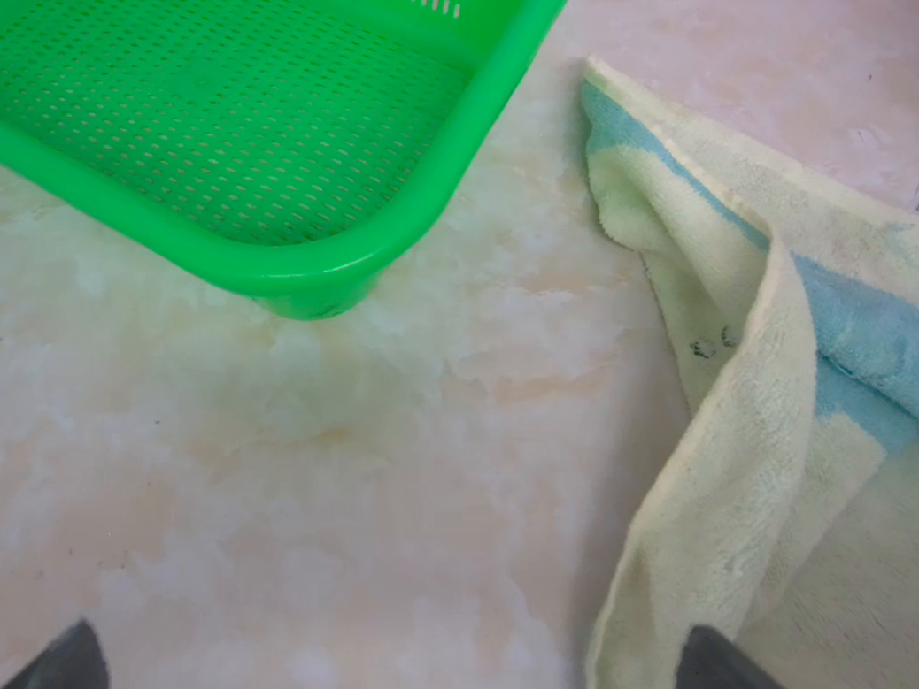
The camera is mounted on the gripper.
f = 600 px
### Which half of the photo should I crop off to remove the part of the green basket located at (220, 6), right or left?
left

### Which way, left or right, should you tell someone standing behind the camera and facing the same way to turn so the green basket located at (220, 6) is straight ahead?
left

